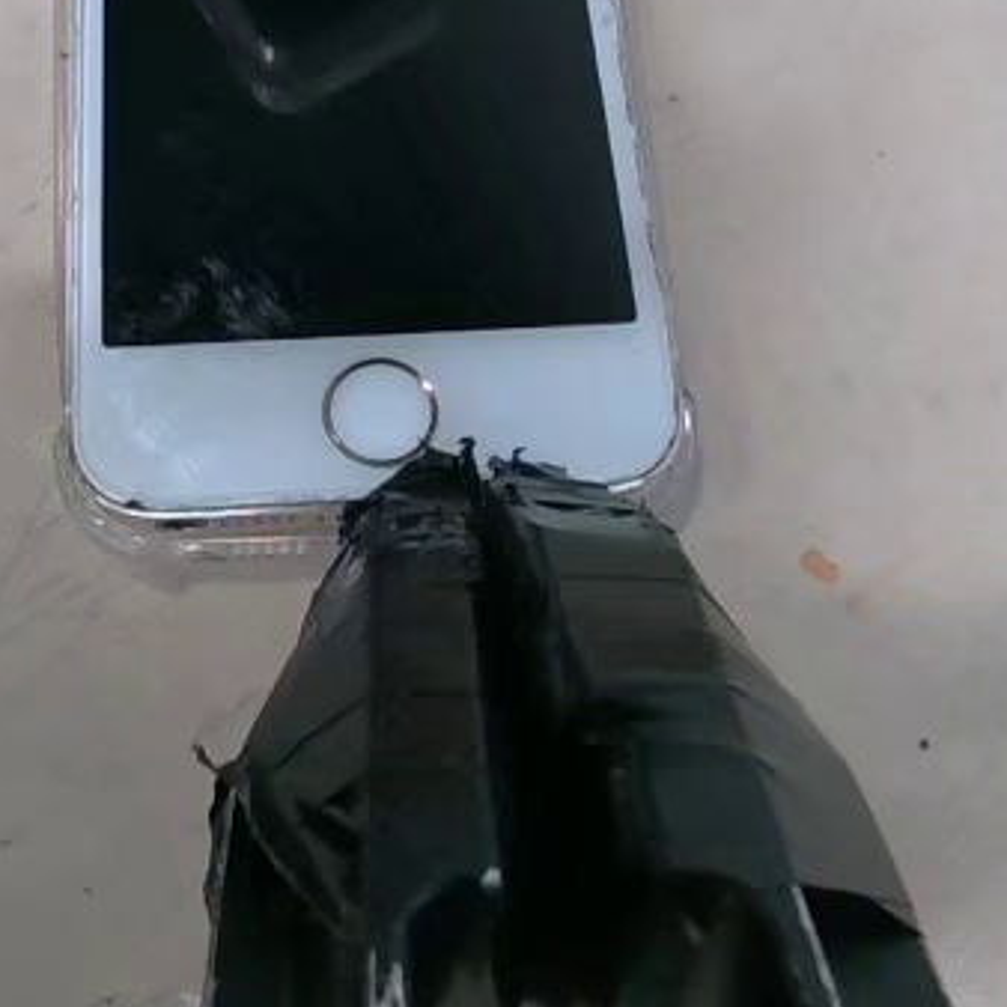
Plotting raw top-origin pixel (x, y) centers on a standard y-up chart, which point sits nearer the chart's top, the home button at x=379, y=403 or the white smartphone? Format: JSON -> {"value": "the home button"}
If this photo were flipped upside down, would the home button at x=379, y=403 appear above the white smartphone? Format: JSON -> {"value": "yes"}
